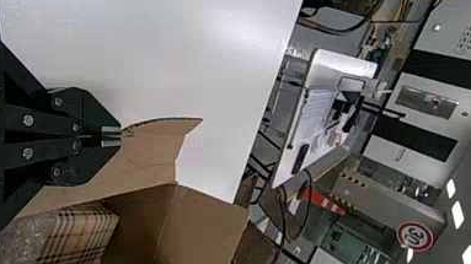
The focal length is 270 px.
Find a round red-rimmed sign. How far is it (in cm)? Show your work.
Position in the image: (415, 235)
Edge pixels: (412, 249), (418, 222)
Span in the image = √((418 - 412)² + (249 - 222)²) = 28 px
Physical span ≈ 42.9 cm
Distance = focal length × physical span / span in the image = 270 × 42.9 / 28 = 413.7 cm
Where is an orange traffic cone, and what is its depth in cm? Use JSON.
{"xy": [324, 199], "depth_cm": 457.6}
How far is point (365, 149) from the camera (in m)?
9.134
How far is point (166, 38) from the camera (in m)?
0.291
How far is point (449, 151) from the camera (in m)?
7.757
